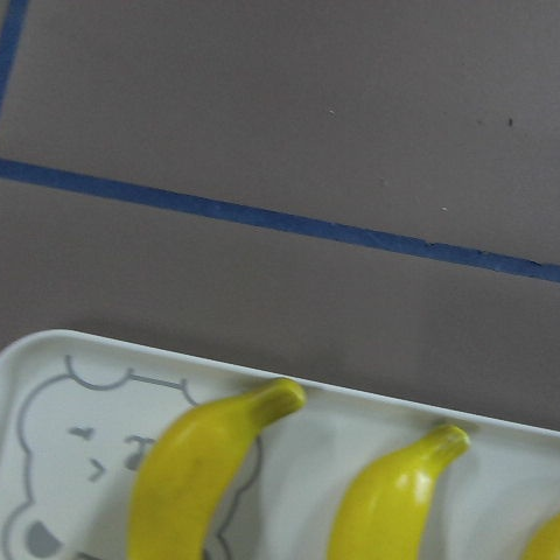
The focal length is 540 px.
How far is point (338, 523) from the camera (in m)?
0.249
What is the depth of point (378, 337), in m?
0.289
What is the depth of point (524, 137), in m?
0.322
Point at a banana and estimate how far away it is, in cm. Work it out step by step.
Location: (190, 466)
Endpoints: (161, 436), (229, 482)
Apparent size = √((229 − 161)² + (482 − 436)²) = 82 px
True size ≈ 3.6 cm
Depth = focal length × true size / apparent size = 540 × 3.6 / 82 = 23.7 cm
